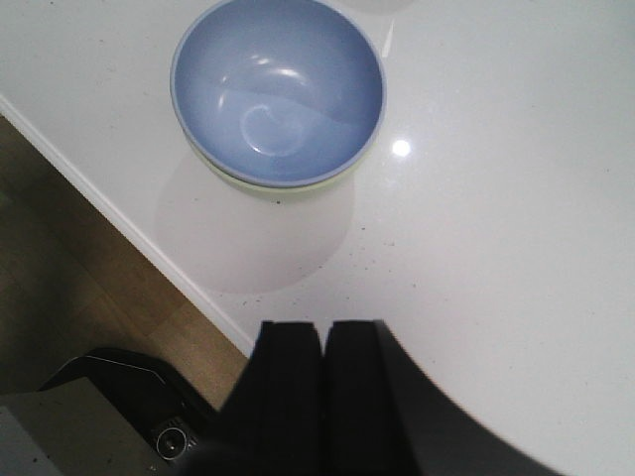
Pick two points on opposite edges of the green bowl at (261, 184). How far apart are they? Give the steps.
True size ≈ 13.4 cm
Opposite edges: (172, 95), (383, 95)
Size in the image = 383 − 172 = 211 px
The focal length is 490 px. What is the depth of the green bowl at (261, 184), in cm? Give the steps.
Depth = focal length × true size / size in the image = 490 × 13.4 / 211 = 31.1 cm
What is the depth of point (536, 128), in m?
0.39
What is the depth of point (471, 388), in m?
0.32
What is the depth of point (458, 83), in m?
0.41
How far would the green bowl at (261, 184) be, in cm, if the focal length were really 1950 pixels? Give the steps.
Depth = focal length × true size / size in the image = 1950 × 13.4 / 211 = 123.8 cm
